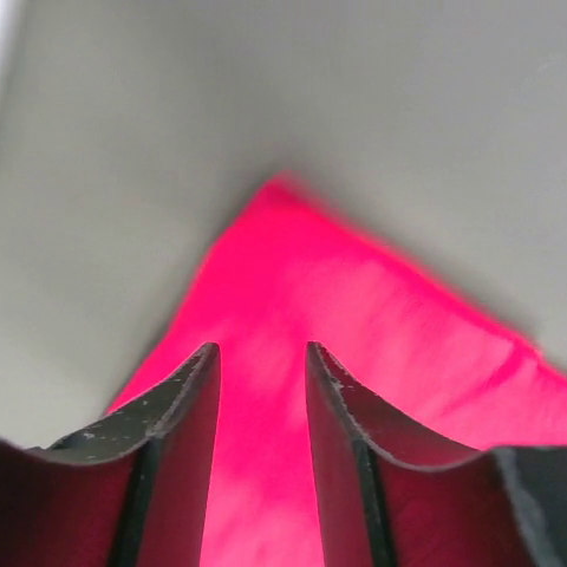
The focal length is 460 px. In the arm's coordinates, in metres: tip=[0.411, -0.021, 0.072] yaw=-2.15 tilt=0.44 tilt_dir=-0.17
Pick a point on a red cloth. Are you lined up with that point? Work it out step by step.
Red cloth: at (289, 278)
Spot straight below the gripper: (287, 276)
Error right in the picture ≈ 0.001 m
Error up in the picture ≈ 0.000 m
Picture right, in the arm's axes = (cos(yaw), sin(yaw)) = (cos(-2.15), sin(-2.15)) = (-0.547, -0.837)
Picture up, in the arm's axes = (-sin(yaw), cos(yaw)) = (0.837, -0.547)
Move = error right × picture right + error up × picture up = 0.001 × (-0.547, -0.837) + 0.000 × (0.837, -0.547) = (-0.001, -0.001) m
Goal = tip + move = (0.411, -0.021) + (-0.001, -0.001) = (0.410, -0.022) m
Length of the move = √((-0.001)² + (-0.001)²) = 0.001 m
Lined up (within 0.02 m)? 0.001 < 0.02, so yes
